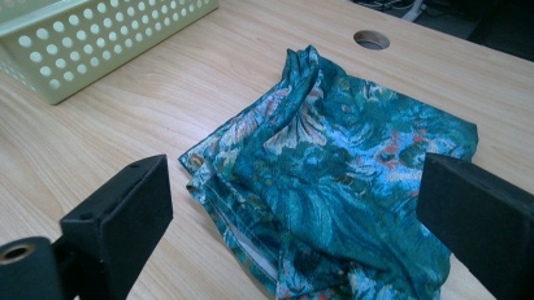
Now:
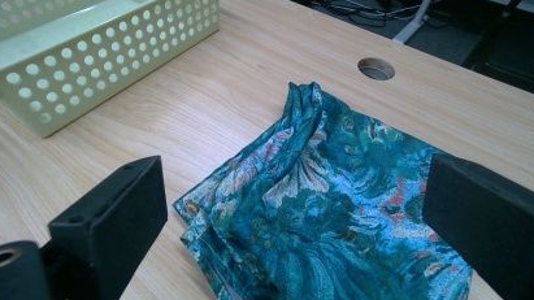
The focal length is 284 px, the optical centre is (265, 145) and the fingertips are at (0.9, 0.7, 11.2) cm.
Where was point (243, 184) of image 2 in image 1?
[245, 135]
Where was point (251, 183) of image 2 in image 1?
[252, 133]
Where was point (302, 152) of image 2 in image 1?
[300, 107]
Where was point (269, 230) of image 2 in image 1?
[270, 172]
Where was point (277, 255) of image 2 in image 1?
[278, 191]
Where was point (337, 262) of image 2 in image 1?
[334, 200]
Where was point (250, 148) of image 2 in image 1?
[250, 108]
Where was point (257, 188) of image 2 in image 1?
[258, 136]
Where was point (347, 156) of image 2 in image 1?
[344, 114]
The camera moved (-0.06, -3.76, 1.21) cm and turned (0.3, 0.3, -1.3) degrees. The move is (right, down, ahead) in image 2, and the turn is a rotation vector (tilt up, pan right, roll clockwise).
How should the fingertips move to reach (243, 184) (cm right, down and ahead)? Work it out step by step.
In image 1: (245, 135)
Lens distortion: small
With the camera's turn undone = (245, 135) rotated by (-0.3, -0.3, 1.3) degrees = (244, 136)
Disparity in y = 136 - 184 = -48 px
Pixels from centre = 136 - 145 = -9 px
Depth = (focal length × move down - pixels from centre × move ahead) / disparity = (284 × (-3.76) - (-9) × 1.21) / (-48) = (-1067.84 - (-10.89)) / (-48) = -1056.95 / (-48) = 22.0 cm
Right of the camera = (x - centre x) × depth / focal length = (243 - 265) × 22.0 / 284 = -1.7 cm
Down from the camera = (y - centre y) × depth / focal length = (184 - 145) × 22.0 / 284 = 3.0 cm
From the fingertips = (right, down, depth) - fingertips = (-1.7, 3.0, 22.0) - (0.9, 0.7, 11.2) = (-2.6, 2.3, 10.8) cm
Is that point where the fingertips would close? no
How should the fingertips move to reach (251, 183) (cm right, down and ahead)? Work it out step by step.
In image 1: (252, 133)
Lens distortion: small
With the camera's turn undone = (252, 133) rotated by (-0.3, -0.3, 1.3) degrees = (251, 134)
Disparity in y = 134 - 183 = -49 px
Pixels from centre = 134 - 145 = -11 px
Depth = (focal length × move down - pixels from centre × move ahead) / disparity = (284 × (-3.76) - (-11) × 1.21) / (-49) = (-1067.84 - (-13.31)) / (-49) = -1054.53 / (-49) = 21.5 cm
Right of the camera = (x - centre x) × depth / focal length = (251 - 265) × 21.5 / 284 = -1.1 cm
Down from the camera = (y - centre y) × depth / focal length = (183 - 145) × 21.5 / 284 = 2.9 cm
From the fingertips = (right, down, depth) - fingertips = (-1.1, 2.9, 21.5) - (0.9, 0.7, 11.2) = (-2.0, 2.2, 10.3) cm
Is that point where the fingertips would close? no
